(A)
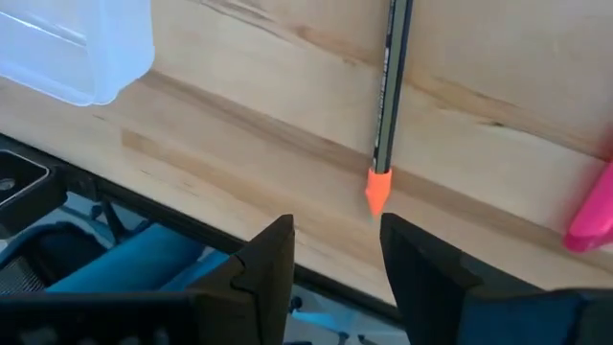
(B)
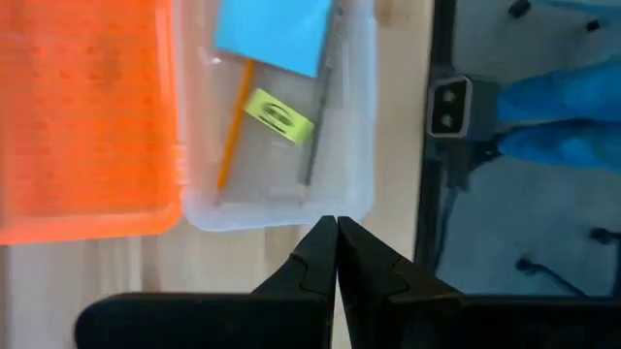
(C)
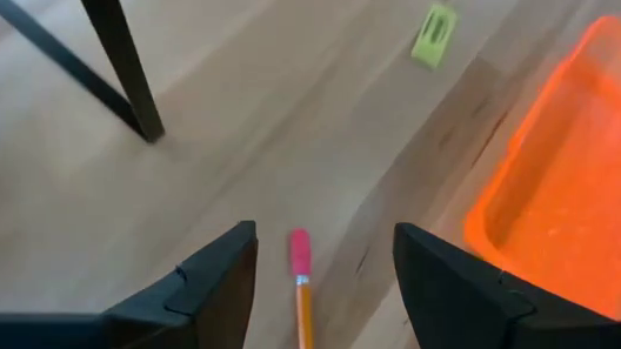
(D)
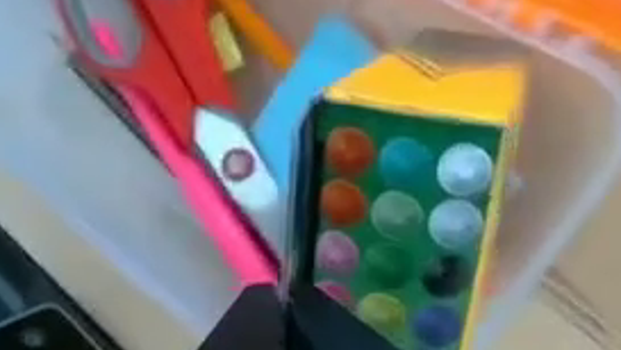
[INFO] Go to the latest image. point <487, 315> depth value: 24.3cm
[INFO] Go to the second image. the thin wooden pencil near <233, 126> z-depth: 23.4cm
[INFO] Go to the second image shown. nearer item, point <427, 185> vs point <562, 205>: point <427, 185>
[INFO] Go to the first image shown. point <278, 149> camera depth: 15.8cm
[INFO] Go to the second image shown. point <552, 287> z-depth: 129.3cm
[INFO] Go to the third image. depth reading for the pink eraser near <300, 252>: 21.2cm
